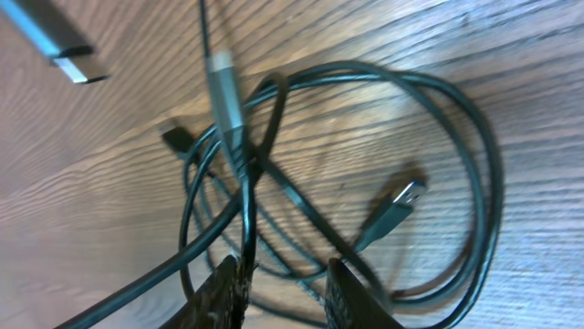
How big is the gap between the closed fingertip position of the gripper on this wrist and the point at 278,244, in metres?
0.106

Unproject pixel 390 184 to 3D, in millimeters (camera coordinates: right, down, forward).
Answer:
(50, 11, 148)

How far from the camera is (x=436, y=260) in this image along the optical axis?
0.147 m

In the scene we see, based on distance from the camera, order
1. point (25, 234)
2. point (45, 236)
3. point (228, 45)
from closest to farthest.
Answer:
point (228, 45) < point (45, 236) < point (25, 234)

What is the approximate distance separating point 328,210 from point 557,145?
0.105 m

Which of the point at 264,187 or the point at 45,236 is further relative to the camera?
the point at 45,236

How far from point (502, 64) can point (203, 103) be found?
0.165 metres

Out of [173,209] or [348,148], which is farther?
[173,209]

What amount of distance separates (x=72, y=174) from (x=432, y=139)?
1.221 ft

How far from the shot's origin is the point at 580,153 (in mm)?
108

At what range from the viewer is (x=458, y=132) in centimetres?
12.7

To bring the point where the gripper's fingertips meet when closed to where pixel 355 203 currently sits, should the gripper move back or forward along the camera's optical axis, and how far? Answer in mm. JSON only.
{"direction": "forward", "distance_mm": 66}

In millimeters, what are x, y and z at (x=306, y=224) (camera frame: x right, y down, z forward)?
(10, 38, 182)

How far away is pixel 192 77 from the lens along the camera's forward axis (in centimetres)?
19.8

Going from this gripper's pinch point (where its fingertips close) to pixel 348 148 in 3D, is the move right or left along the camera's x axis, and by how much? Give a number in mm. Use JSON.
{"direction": "right", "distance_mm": 31}

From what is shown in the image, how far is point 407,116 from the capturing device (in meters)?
0.136

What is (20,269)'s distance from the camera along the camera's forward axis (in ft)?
1.877

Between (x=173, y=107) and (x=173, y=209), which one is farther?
(x=173, y=209)

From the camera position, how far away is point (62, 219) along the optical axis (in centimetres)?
39.0

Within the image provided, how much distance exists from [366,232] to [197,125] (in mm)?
132

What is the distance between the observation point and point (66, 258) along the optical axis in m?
0.425

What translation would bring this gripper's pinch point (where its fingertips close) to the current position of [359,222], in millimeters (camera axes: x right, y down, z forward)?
(39, -2, 68)

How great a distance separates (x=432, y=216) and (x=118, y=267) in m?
0.347

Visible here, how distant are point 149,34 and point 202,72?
5.6 cm

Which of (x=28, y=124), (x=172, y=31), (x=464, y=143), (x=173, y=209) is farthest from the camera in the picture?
(x=28, y=124)

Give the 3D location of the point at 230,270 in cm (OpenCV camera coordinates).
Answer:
(-1.6, 3.0, 8.2)

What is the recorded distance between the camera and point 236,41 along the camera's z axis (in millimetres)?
172
